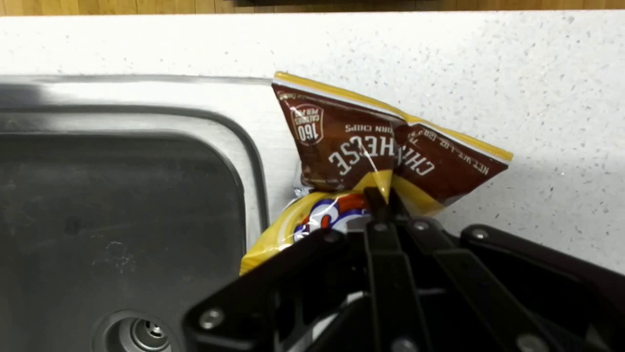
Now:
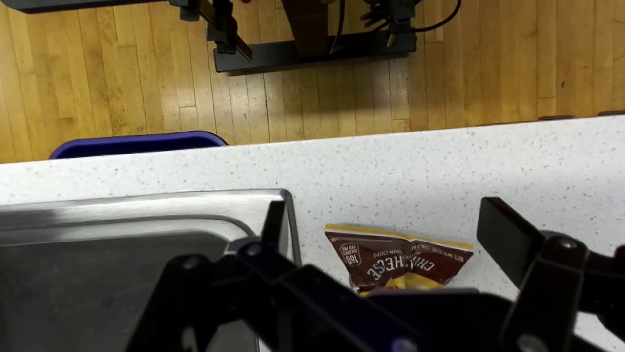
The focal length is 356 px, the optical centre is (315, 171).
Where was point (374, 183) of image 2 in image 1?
[421, 82]
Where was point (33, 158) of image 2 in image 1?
hidden
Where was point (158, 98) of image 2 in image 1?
hidden
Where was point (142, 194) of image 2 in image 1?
[103, 74]
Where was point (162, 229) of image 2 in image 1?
[130, 125]
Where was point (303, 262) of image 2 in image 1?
hidden
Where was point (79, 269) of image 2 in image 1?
[40, 186]
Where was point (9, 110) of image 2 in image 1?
out of view
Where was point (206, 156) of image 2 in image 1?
[192, 25]
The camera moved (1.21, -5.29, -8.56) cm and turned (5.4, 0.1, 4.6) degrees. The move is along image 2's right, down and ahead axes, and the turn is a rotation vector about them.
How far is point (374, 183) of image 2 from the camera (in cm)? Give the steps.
Match in image 1: (421, 82)
Lens distortion: small
Without the rotation = (421, 82) rotated by (-5.4, -0.1, -4.6) degrees = (412, 109)
Disparity in y = 109 - 183 = -74 px
Pixels from centre = 109 - 171 = -62 px
Depth = (focal length · move down - pixels from centre · move ahead) / disparity = (356 · (-5.29) - (-62) · (-8.56)) / (-74) = (-1883.24 - 530.72) / (-74) = -2413.96 / (-74) = 32.6 cm
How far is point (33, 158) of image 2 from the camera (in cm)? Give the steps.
Match in image 1: hidden, so can't triangulate
Depth ≈ 122.8 cm
